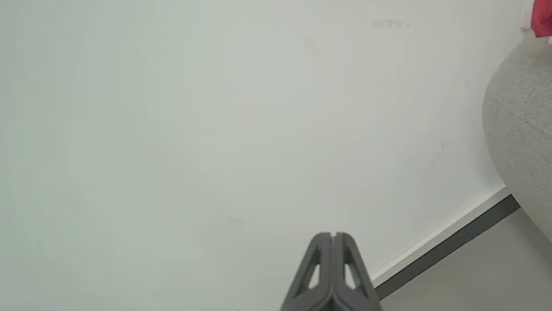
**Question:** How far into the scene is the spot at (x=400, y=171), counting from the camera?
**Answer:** ~615 mm

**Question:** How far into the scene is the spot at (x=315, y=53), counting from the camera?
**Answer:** ~555 mm

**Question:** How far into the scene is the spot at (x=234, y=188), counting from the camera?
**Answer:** ~661 mm

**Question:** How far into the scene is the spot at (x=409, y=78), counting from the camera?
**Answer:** ~553 mm

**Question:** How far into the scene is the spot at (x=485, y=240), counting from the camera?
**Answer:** ~624 mm

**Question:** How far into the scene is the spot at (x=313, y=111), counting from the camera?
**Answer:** ~590 mm

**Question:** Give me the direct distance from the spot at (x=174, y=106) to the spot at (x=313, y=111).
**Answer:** ~223 mm

